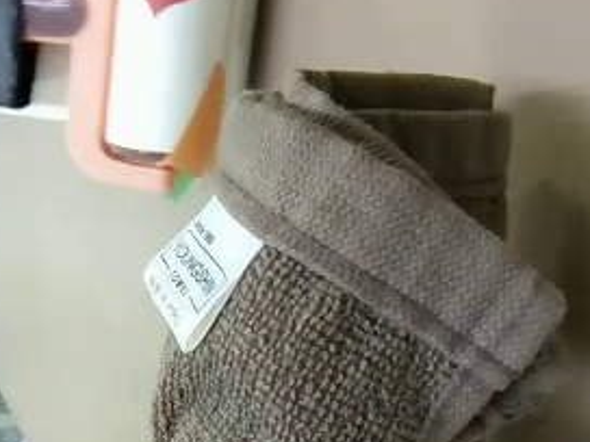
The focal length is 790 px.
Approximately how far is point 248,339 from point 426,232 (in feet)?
0.101

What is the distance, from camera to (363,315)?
0.116m

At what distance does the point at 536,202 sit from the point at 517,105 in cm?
2.7

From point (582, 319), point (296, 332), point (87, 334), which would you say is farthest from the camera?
point (87, 334)

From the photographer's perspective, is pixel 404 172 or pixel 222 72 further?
pixel 222 72

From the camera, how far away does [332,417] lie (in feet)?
0.375

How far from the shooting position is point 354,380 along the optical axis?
0.115 meters

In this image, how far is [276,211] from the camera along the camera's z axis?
0.390ft

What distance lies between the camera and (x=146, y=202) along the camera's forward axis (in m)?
0.418

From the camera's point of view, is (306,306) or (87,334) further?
(87,334)

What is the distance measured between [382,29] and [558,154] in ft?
0.273

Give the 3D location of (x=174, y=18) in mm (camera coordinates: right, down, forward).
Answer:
(-43, -76, 288)

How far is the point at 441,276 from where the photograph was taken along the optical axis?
4.61 inches

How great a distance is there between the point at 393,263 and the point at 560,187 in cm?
10.1

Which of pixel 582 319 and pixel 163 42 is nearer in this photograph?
pixel 582 319

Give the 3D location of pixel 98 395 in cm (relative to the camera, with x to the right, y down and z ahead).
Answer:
(-12.3, 11.1, 48.4)

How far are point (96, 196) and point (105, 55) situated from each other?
189 millimetres

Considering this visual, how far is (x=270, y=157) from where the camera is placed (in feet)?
0.399

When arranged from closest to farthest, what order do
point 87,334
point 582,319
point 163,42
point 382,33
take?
1. point 582,319
2. point 382,33
3. point 163,42
4. point 87,334

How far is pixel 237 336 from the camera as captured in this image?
11.8 centimetres

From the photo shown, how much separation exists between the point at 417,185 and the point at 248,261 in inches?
1.10

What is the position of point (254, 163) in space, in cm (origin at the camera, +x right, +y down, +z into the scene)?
(-0.6, -0.9, 12.3)

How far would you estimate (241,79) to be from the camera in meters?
0.319
